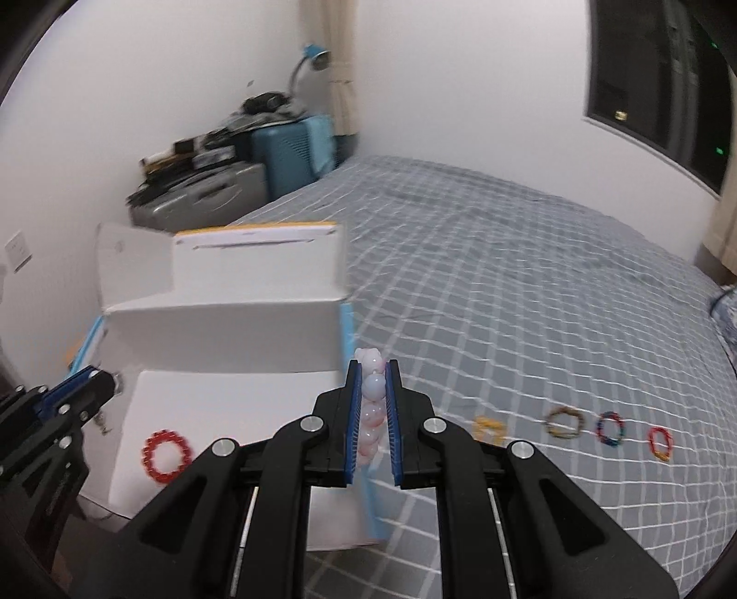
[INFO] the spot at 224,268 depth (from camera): 0.485 metres
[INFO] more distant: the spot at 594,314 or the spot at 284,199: the spot at 284,199
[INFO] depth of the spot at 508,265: 0.645 metres
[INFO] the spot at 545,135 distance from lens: 0.823 metres
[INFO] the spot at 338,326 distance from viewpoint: 0.318 metres
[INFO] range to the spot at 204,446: 0.261 metres
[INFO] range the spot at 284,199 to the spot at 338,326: 0.709 metres
